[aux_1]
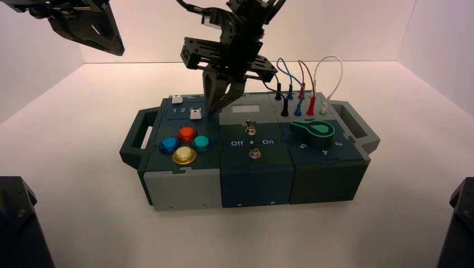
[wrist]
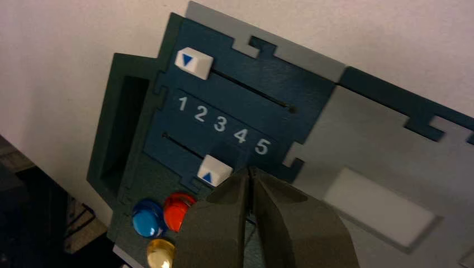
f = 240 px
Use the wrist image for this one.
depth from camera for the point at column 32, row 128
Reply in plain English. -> About 364 millimetres.
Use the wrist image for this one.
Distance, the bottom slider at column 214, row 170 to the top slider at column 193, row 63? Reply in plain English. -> Roughly 64 millimetres in a straight line.
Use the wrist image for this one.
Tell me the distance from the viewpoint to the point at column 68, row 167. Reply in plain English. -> The depth is 350 millimetres.
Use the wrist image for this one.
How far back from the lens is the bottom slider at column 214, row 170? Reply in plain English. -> 143 millimetres, roughly.
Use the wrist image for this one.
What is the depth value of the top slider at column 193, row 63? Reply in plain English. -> 133 millimetres, roughly.
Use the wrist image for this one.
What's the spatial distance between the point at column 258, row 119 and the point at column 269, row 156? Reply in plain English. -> Around 23 millimetres.
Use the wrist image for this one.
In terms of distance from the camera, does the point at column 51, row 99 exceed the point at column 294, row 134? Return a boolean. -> True
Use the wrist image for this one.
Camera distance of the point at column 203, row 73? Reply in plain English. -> The depth is 139 millimetres.
